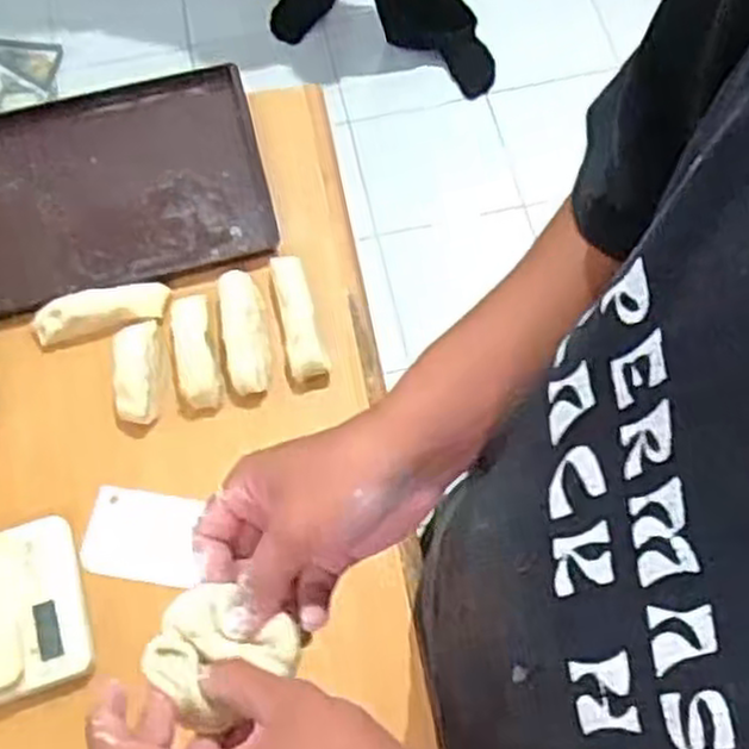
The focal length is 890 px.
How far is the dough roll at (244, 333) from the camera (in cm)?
82.1
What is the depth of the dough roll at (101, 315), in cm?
82.1
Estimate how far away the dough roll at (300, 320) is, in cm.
81.1
